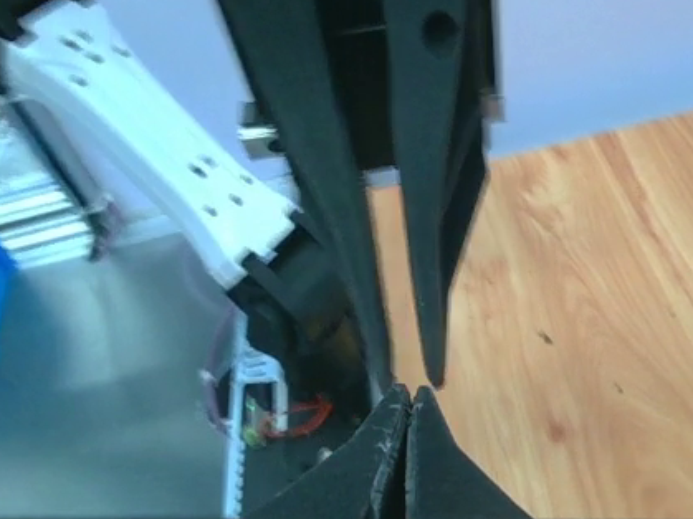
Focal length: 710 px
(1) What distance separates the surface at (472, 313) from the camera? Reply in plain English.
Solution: The depth of the surface at (472, 313) is 60.0 cm.
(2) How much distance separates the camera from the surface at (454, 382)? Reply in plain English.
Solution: The depth of the surface at (454, 382) is 55.0 cm.
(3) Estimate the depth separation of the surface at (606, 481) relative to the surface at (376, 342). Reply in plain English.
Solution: Relative to the camera, the surface at (606, 481) is deeper than the surface at (376, 342) by 28.1 cm.
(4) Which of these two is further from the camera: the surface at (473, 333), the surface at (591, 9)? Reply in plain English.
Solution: In terms of distance to the camera, between the surface at (473, 333) and the surface at (591, 9) the larger belongs to the surface at (591, 9).
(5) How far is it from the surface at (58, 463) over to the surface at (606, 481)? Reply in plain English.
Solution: As the crow flies, the surface at (58, 463) to the surface at (606, 481) is 43.8 cm.
